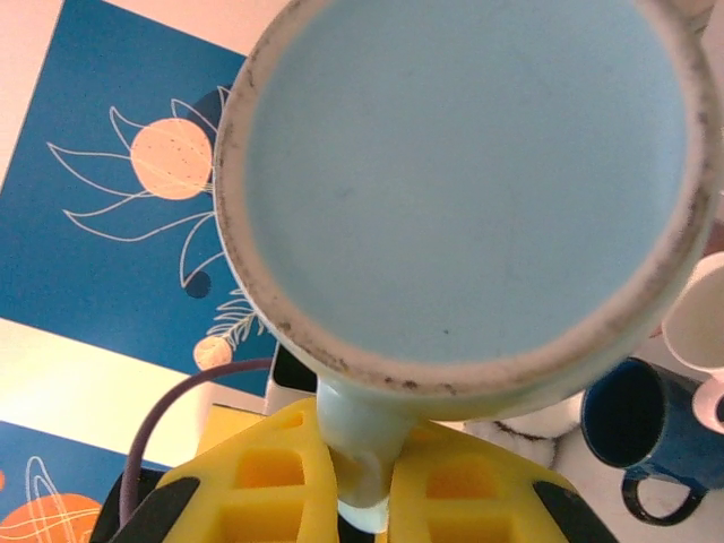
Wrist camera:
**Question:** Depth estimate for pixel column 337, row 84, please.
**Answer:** 63 millimetres

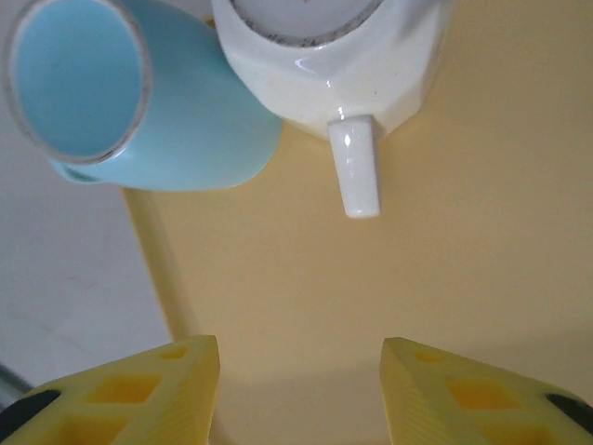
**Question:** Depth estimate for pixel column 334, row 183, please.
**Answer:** 205 millimetres

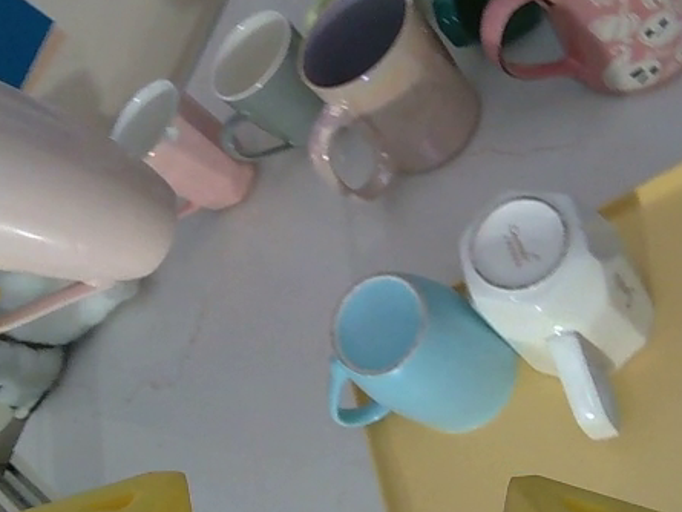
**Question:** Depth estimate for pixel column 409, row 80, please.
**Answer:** 390 millimetres

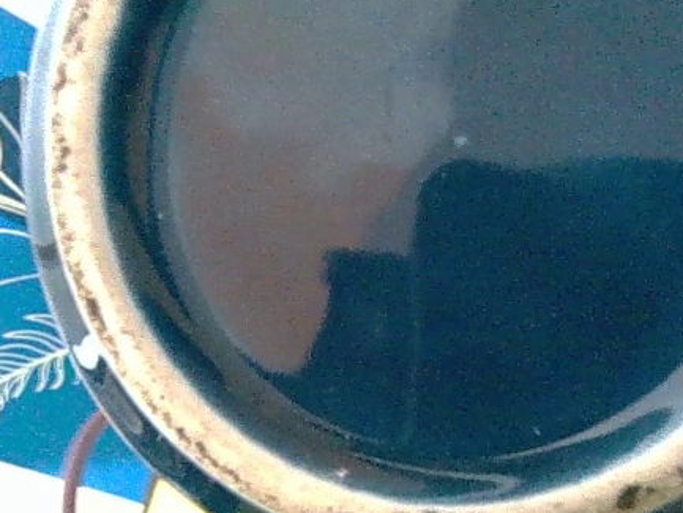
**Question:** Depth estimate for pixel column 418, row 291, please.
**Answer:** 61 millimetres

